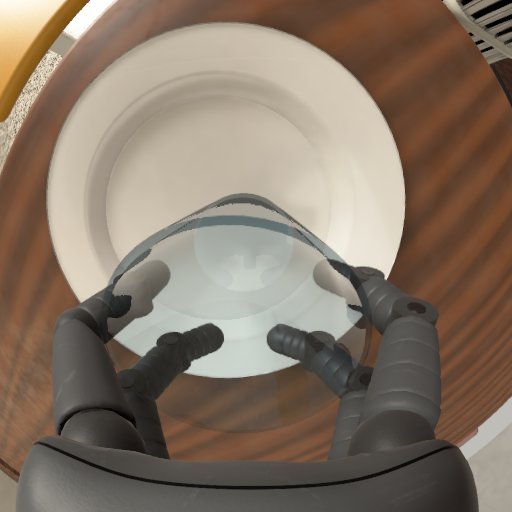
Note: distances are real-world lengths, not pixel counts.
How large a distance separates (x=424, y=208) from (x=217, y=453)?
15.80 inches

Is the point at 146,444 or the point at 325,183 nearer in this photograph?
the point at 146,444

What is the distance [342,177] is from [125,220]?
0.16m

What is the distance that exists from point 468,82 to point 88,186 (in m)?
0.34

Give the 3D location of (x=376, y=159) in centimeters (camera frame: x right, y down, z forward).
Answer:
(8.3, -6.6, 15.2)

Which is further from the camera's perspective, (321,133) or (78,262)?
(78,262)

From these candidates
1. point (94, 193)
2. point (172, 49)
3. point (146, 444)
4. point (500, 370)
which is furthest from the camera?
point (500, 370)

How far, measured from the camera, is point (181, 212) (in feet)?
0.57

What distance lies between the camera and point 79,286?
178mm

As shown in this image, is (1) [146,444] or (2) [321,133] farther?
(2) [321,133]

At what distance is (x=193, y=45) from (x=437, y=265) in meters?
0.27

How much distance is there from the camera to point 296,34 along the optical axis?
135 millimetres

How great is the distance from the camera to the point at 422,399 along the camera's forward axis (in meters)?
0.04

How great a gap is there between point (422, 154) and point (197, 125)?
17.6cm

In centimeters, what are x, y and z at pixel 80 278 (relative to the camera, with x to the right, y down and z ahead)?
(-14.7, 1.9, 17.6)

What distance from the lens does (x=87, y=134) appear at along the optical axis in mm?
140

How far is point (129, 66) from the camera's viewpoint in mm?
125

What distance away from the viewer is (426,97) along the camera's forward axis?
5.82 inches

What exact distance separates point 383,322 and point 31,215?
282mm

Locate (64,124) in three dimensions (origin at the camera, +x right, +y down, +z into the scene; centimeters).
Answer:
(-14.4, -9.9, 13.4)

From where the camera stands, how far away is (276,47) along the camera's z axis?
126 mm

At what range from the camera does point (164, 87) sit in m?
0.14

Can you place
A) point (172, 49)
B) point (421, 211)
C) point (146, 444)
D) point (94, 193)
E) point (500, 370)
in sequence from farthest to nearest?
point (500, 370), point (421, 211), point (94, 193), point (172, 49), point (146, 444)
